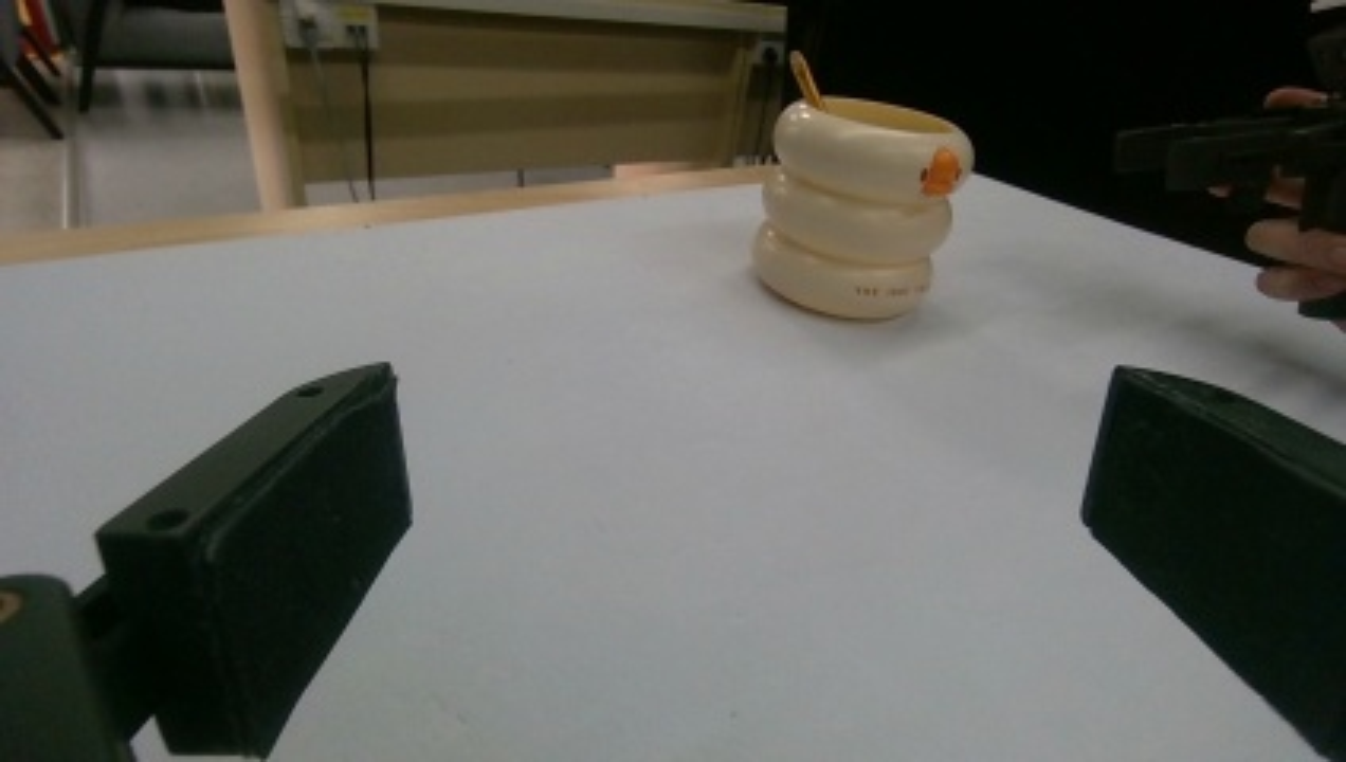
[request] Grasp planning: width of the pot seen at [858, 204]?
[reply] Just about 9.7cm.
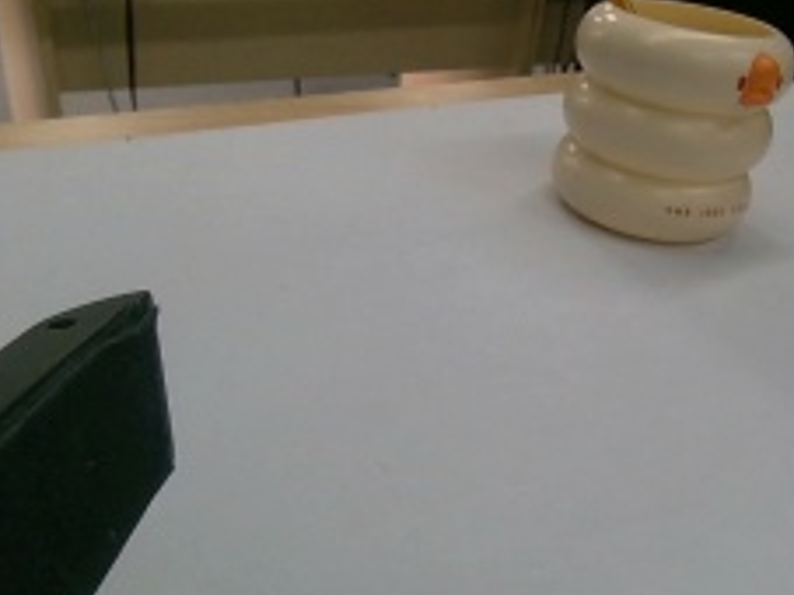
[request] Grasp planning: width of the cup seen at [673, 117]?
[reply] Just about 9.6cm.
